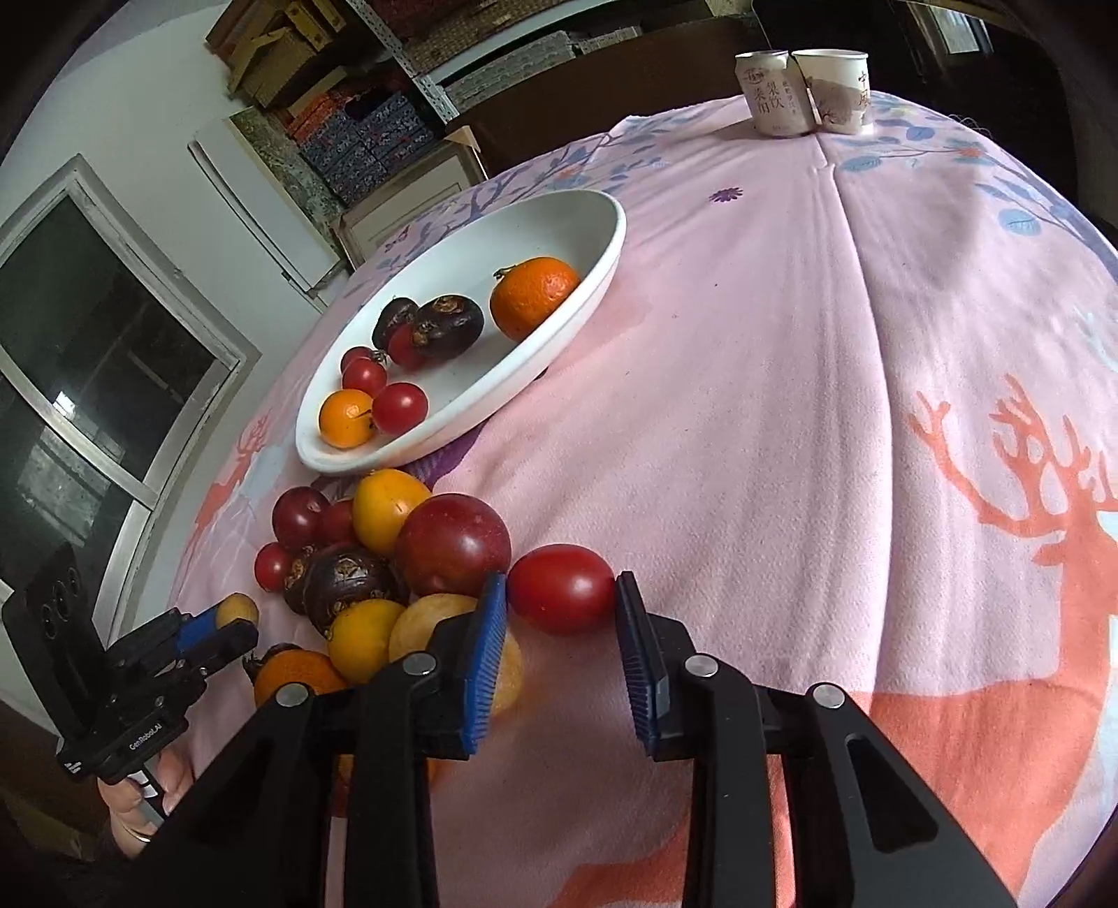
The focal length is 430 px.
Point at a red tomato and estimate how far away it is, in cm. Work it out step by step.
Pixel: (560, 587)
Endpoints: (560, 544), (560, 634)
Span in the image = 634 - 544 = 90 px
Physical span ≈ 2.6 cm
Distance = focal length × physical span / span in the image = 430 × 2.6 / 90 = 12.4 cm
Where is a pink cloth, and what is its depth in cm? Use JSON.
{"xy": [735, 430], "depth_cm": 14.3}
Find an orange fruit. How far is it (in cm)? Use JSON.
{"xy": [530, 291], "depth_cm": 17.9}
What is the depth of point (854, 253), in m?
0.157
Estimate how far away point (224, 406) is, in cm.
103.4
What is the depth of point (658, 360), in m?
0.180
